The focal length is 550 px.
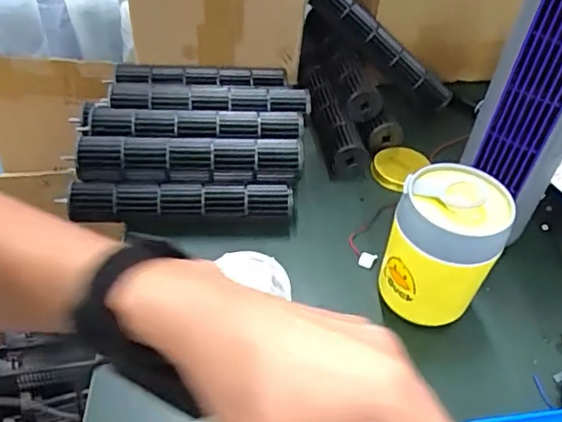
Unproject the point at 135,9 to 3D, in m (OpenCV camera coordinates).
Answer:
(-0.191, -0.265, 0.731)

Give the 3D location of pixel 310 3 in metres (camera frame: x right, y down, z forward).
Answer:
(0.039, -0.279, 0.750)

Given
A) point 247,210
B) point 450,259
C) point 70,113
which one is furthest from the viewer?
point 70,113

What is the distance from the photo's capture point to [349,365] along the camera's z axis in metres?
0.236

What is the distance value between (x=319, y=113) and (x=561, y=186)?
0.987 feet

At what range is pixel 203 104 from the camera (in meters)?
0.633

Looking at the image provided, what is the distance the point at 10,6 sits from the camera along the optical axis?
1.131 meters

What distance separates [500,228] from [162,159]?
0.333 m

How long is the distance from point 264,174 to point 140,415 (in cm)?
27.1

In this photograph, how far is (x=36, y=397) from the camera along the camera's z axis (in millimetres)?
1022

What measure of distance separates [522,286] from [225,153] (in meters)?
0.334

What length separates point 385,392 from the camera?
231 mm

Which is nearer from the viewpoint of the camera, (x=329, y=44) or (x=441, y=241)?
(x=441, y=241)

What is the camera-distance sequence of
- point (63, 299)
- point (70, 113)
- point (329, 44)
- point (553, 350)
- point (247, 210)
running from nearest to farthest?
point (63, 299) → point (553, 350) → point (247, 210) → point (329, 44) → point (70, 113)

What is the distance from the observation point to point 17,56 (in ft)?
3.970

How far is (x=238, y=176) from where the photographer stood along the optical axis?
0.582m

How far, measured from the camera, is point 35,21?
1.150 metres

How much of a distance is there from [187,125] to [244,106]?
0.244ft

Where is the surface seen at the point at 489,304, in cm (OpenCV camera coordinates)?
(20.3, 9.1, 53.8)

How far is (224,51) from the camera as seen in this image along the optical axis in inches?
30.41

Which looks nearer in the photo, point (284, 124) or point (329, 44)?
point (284, 124)

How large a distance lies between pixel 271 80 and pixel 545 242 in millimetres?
404

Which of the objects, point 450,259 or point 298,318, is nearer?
point 298,318
